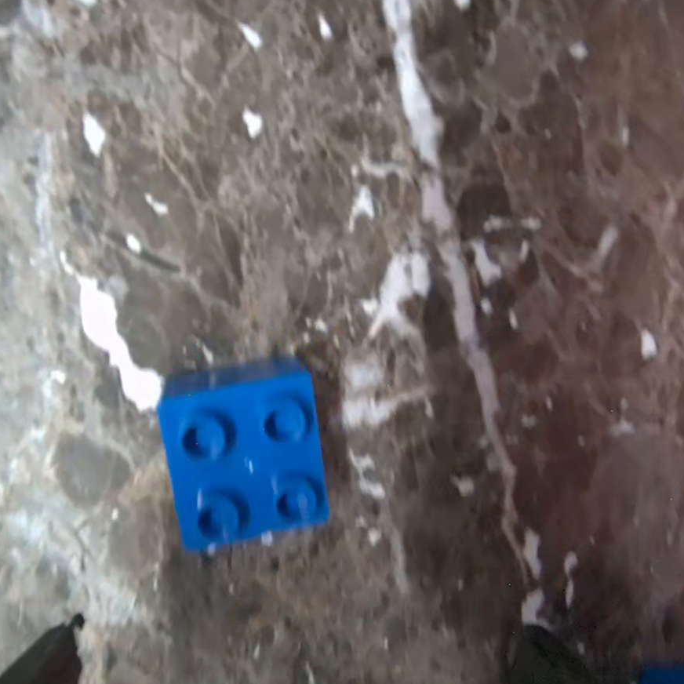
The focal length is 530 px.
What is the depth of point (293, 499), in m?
0.111
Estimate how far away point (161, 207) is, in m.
0.116
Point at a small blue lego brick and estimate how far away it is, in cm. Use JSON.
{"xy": [238, 420], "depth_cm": 10.7}
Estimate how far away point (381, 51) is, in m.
0.117
